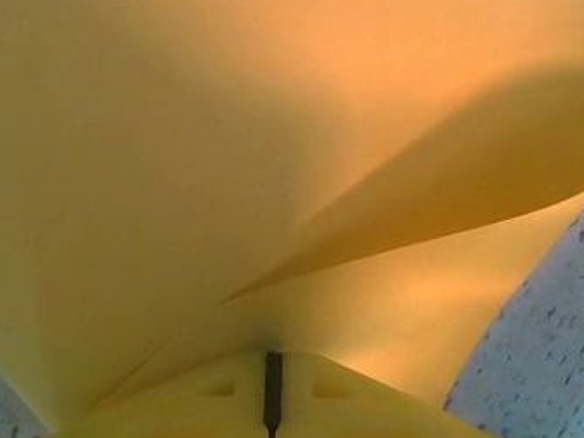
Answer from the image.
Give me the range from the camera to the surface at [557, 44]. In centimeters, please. 10.2 centimeters
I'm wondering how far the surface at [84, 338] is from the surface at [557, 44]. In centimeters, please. 8.0 centimeters
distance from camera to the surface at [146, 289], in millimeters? 80 millimeters
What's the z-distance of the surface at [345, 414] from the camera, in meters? 0.075 meters
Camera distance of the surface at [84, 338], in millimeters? 78 millimeters
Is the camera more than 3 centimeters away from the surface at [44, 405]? yes
